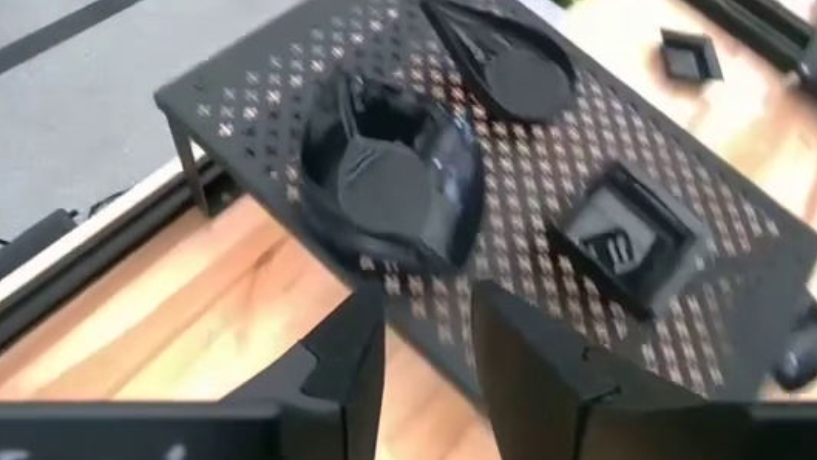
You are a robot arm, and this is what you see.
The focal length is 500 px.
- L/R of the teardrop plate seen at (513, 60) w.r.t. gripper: right
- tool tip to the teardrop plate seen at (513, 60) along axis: 7 inches
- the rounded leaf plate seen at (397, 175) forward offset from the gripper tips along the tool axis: 5 inches
